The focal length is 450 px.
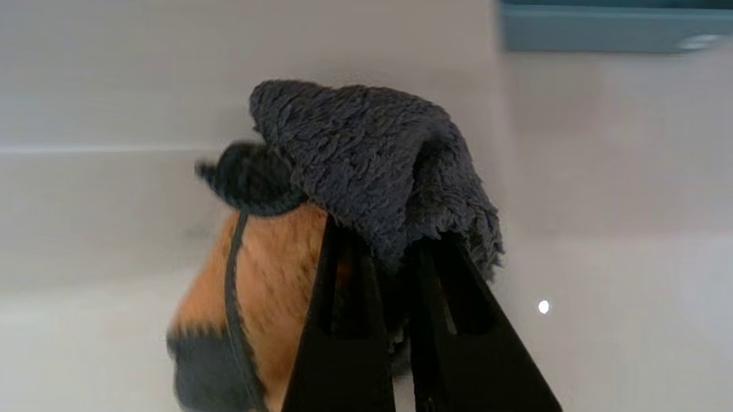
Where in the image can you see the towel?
[366,156]

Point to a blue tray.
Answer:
[624, 5]

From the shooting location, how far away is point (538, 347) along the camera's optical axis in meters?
0.195

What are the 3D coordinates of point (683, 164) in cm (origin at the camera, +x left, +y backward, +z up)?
(-15.4, -22.2, 2.0)

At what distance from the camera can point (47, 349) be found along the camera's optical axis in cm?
21.7

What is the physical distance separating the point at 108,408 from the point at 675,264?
27.7cm

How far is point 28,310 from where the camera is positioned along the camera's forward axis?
0.720ft

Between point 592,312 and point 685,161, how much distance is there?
0.091 meters

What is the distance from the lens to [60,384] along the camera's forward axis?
21.4cm

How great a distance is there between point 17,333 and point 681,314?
1.049ft

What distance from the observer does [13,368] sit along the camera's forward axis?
0.216 m

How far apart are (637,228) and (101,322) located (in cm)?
26.2

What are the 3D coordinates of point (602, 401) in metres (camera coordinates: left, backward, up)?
(-0.101, -0.194, -0.084)

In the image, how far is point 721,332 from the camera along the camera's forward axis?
0.206 m

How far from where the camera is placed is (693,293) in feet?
0.683

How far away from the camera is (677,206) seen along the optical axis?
0.217 meters
